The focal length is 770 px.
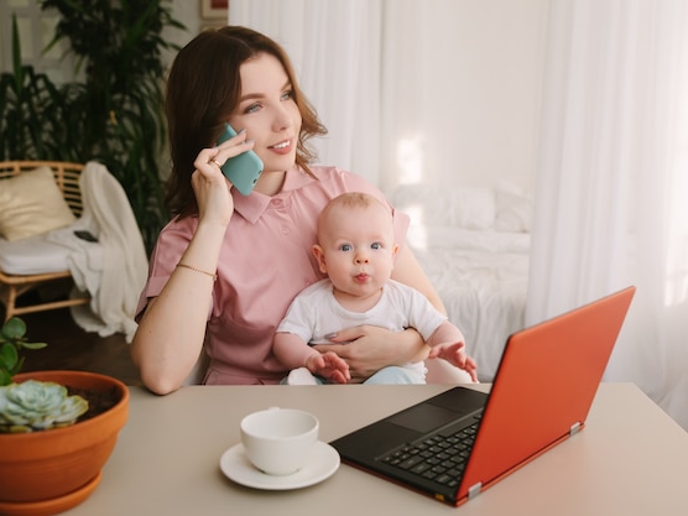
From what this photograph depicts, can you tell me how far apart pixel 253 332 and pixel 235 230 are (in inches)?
8.5

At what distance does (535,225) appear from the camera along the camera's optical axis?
284cm

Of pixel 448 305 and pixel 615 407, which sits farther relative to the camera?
pixel 448 305

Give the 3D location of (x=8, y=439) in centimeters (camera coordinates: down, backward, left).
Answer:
(18, -77, 33)

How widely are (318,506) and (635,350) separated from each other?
2.28m

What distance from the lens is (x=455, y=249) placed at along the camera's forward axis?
3.99 m

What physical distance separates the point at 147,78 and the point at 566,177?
3542 mm

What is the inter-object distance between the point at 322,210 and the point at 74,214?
376 centimetres

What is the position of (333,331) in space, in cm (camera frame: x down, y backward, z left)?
(15, -155, 2)

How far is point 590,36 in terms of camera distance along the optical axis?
2665 mm

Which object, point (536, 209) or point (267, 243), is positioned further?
point (536, 209)

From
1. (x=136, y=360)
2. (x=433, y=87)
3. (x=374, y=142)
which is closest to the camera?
(x=136, y=360)

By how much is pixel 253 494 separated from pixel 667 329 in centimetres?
236

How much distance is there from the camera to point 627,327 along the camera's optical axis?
282 centimetres

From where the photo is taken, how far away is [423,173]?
5.01m

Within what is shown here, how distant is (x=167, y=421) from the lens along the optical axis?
3.63ft

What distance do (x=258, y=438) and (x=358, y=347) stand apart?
2.11 ft

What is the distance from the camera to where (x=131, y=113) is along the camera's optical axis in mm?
5070

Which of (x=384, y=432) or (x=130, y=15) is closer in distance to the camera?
(x=384, y=432)

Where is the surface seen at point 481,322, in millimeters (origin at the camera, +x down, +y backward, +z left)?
(260, -3119, -557)

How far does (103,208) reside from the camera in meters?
4.46

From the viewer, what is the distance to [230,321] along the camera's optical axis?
1.57 meters

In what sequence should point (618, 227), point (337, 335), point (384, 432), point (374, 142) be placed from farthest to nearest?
point (374, 142), point (618, 227), point (337, 335), point (384, 432)
